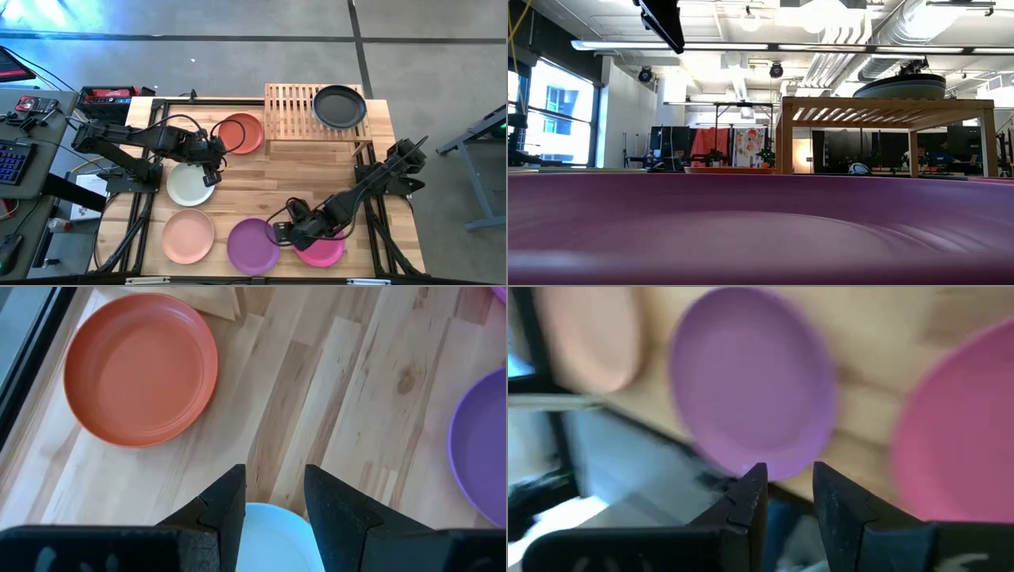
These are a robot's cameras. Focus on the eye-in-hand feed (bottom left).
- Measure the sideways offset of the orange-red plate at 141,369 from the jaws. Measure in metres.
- 0.161 metres to the left
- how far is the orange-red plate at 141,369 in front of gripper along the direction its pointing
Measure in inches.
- 9.8 inches
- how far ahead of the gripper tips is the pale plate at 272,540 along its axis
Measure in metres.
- 0.145 metres
